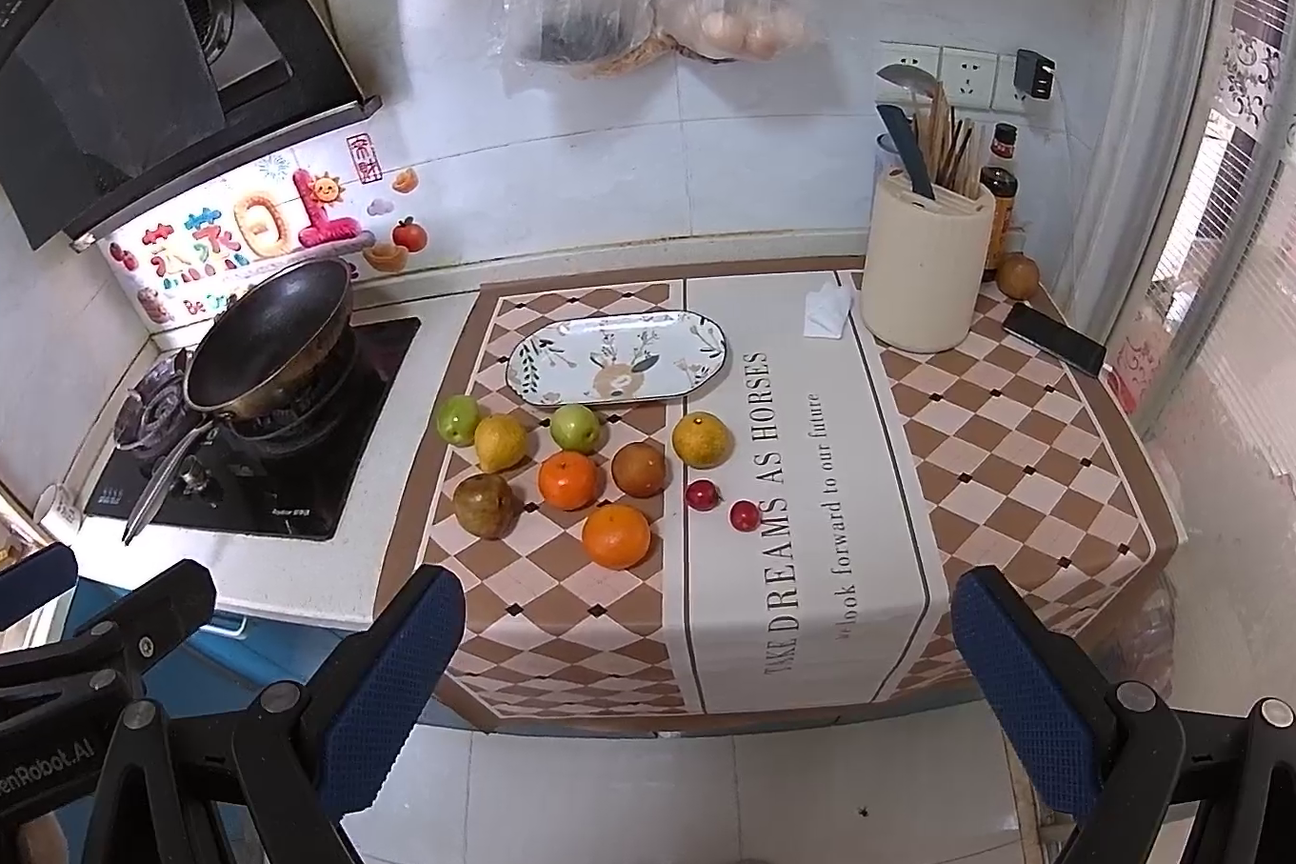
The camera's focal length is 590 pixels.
Q1. Could you tell me how long the patterned oval plate at [634, 358] is in the real world, in cm?
A1. approximately 28.0 centimetres

Q2. Calculate the distance from the black wok at [280, 332] to the patterned oval plate at [634, 358]. (in cm)
A2. approximately 57.1 centimetres

Q3. Which is further off, the brown fruit at [481, 500] or the patterned oval plate at [634, 358]?
A3. the patterned oval plate

